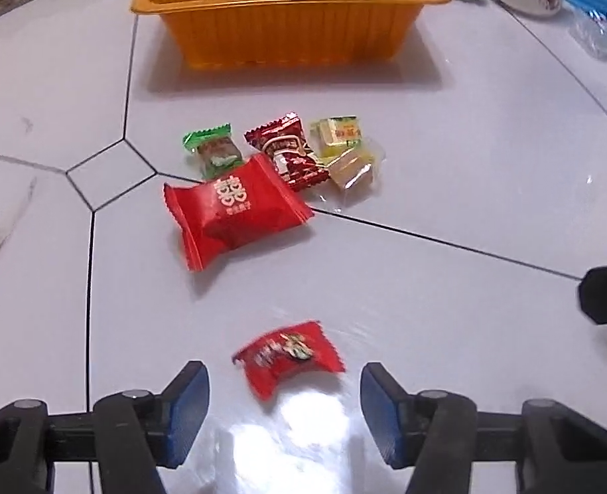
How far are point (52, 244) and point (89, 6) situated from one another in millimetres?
323

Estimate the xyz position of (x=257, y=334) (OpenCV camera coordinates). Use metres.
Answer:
(-0.021, 0.040, 0.221)

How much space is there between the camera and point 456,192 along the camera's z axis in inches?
10.89

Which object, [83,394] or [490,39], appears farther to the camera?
[490,39]

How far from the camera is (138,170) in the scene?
0.935 ft

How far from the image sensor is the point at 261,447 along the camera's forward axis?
0.190 meters

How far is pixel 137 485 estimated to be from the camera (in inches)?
2.59

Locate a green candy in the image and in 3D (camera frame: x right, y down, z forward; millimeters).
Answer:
[213,151], at (-50, -54, 271)

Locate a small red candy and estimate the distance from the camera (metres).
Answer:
(290, 366), 0.195 metres

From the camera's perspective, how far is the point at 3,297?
0.228 metres

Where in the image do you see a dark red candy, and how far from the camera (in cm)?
(286,151), 26.7 cm

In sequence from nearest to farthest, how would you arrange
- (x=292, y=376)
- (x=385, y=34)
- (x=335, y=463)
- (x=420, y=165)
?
(x=335, y=463), (x=292, y=376), (x=420, y=165), (x=385, y=34)

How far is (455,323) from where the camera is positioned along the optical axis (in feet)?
0.740

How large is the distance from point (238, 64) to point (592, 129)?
272mm

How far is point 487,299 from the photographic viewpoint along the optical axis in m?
0.234

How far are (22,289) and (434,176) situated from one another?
0.241m

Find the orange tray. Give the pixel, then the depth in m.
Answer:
(293, 4), 0.296 m

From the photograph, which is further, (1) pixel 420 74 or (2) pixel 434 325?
(1) pixel 420 74

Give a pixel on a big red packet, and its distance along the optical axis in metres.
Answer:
(233, 214), 0.229 metres

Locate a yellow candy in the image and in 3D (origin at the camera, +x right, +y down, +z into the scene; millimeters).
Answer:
(338, 146), at (20, -58, 281)

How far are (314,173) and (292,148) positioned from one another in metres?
0.021

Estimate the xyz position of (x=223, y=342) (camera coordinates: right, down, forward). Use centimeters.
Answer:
(-3.6, 4.3, 21.9)

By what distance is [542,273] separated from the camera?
243mm
